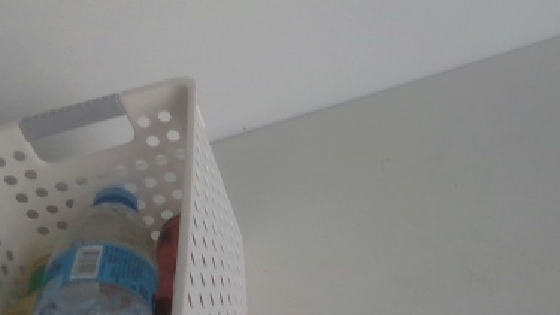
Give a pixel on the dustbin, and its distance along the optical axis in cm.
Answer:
[209, 273], 38.0 cm

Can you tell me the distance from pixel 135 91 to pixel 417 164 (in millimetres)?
233

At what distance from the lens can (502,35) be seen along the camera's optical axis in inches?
25.80

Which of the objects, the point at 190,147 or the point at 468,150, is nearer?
the point at 190,147

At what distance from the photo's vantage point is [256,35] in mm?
634

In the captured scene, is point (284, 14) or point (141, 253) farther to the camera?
point (284, 14)

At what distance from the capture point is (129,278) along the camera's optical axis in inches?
15.86

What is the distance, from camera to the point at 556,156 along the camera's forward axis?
51.4 centimetres

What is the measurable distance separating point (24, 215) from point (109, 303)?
181 millimetres

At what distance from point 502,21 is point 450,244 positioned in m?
0.276

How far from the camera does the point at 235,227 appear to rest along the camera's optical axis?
0.516 meters

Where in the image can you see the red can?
(168,262)

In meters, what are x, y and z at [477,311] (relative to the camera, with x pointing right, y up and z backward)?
(0.125, -0.098, -0.417)

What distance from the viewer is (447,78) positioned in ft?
2.172

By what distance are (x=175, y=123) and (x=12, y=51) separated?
0.697 ft

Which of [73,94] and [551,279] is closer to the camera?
[551,279]

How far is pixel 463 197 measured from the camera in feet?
1.672

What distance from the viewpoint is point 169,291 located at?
436 mm

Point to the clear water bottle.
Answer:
[99, 296]

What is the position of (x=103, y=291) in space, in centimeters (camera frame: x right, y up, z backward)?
(-9.7, -7.5, -38.6)
